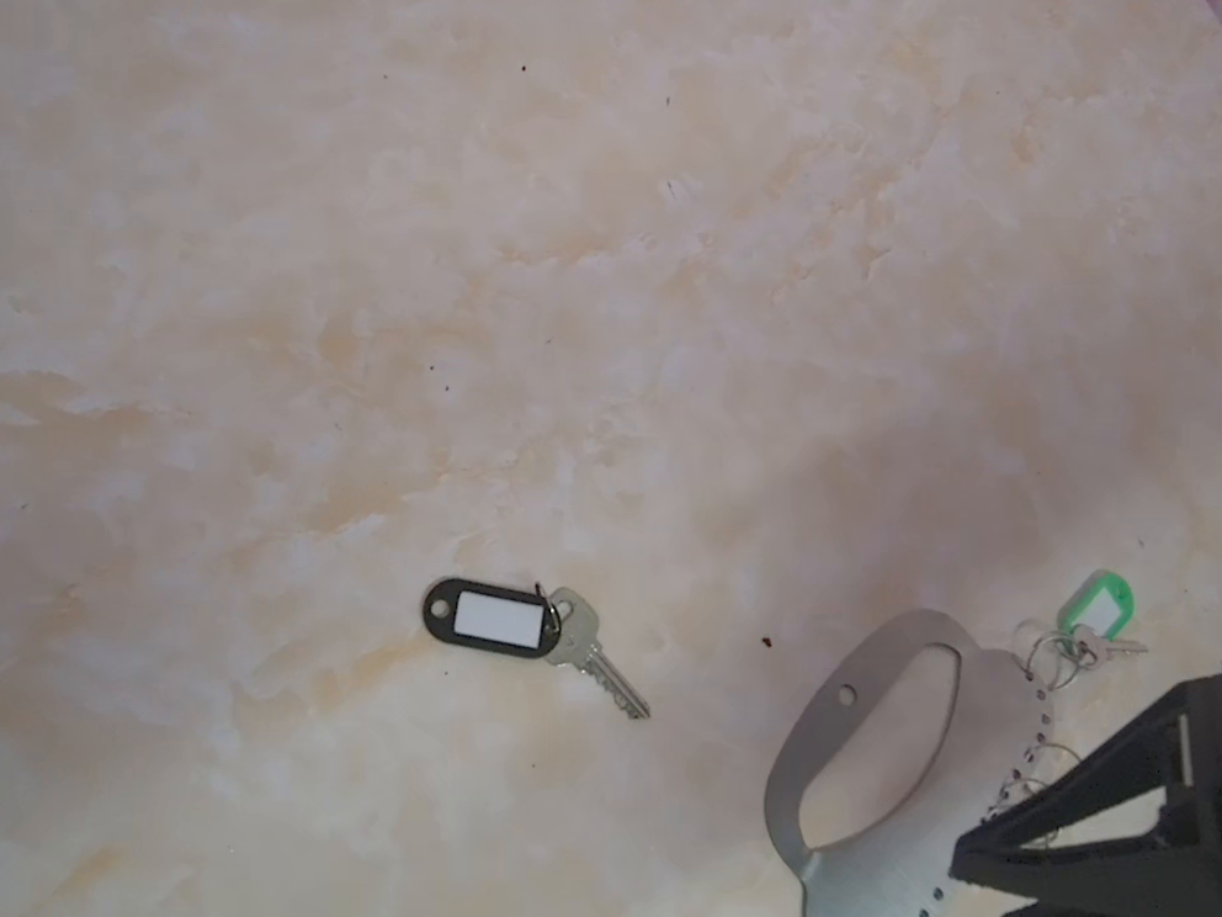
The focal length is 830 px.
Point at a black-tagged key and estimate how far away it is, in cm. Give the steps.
Position in the image: (492, 619)
Opposite edges: (422, 605), (558, 630)
Apparent span = √((558 - 422)² + (630 - 605)²) = 138 px
Real span ≈ 4.8 cm
Depth = focal length × real span / apparent span = 830 × 4.8 / 138 = 28.9 cm
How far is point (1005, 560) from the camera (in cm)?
36.9
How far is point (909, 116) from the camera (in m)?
0.441
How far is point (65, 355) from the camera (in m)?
0.281
